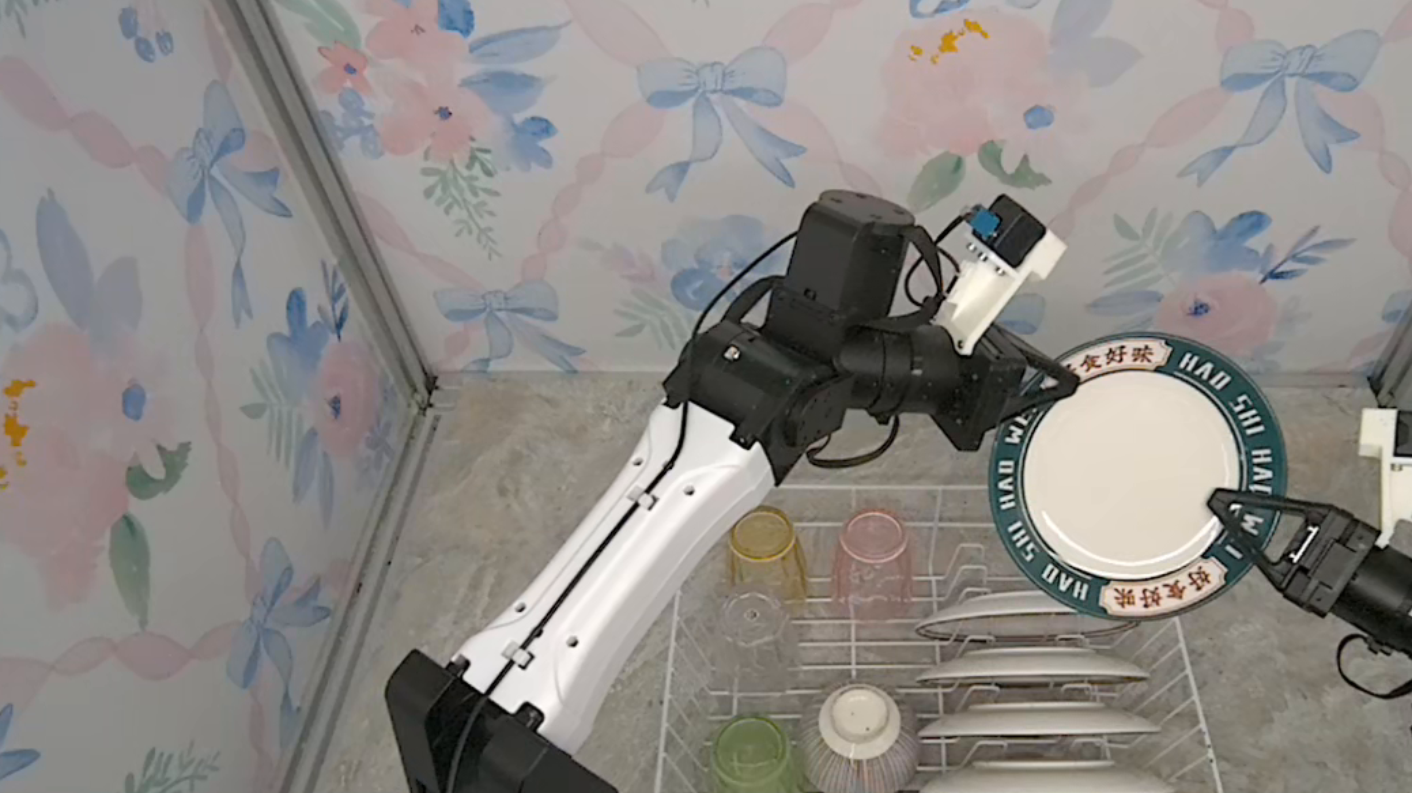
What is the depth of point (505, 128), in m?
1.009
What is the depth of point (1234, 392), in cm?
68.5
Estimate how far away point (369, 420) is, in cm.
117.4
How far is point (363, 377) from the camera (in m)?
1.164
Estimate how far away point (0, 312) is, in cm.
63.8
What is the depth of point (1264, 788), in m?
0.914
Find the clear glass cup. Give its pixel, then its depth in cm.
(751, 637), 86.4 cm
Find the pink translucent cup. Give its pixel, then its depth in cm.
(868, 582), 95.9 cm
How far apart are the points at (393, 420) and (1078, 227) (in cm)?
83.8
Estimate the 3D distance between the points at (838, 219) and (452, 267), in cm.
74.8
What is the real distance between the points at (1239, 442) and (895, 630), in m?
0.416
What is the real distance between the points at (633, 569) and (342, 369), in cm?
77.3
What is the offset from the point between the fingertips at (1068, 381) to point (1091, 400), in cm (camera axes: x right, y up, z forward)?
1.6, -1.3, 0.1
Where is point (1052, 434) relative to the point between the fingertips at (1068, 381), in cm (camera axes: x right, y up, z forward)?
-1.1, -3.7, 0.0
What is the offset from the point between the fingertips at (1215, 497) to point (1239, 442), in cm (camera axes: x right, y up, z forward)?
1.2, 3.7, -1.2
